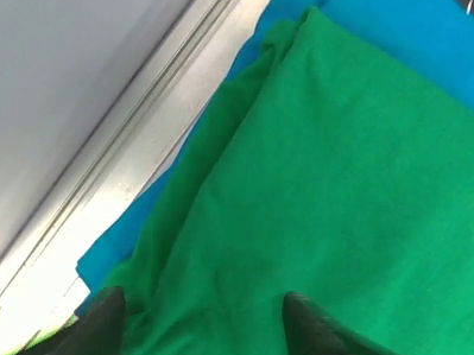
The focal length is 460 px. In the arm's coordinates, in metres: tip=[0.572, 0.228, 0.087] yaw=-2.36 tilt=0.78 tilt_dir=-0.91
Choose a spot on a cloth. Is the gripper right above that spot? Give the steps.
Cloth: pixel (391, 2)
Spot straight below the gripper: (188, 272)
Gap right in the picture ≈ 0.084 m
Gap up in the picture ≈ 0.118 m
Picture right, in the arm's axes = (cos(yaw), sin(yaw)) = (cos(-2.36), sin(-2.36)) = (-0.710, -0.704)
Picture up, in the arm's axes = (-sin(yaw), cos(yaw)) = (0.704, -0.710)
Move = gap right × picture right + gap up × picture up = 0.084 × (-0.710, -0.704) + 0.118 × (0.704, -0.710) = (0.023, -0.143) m
New position = tip + move = (0.572, 0.228) + (0.023, -0.143) = (0.595, 0.085) m
Length of the move = √(0.023² + (-0.143)²) = 0.145 m
Lined up (within 0.02 m)? 0.145 ≥ 0.02, so no
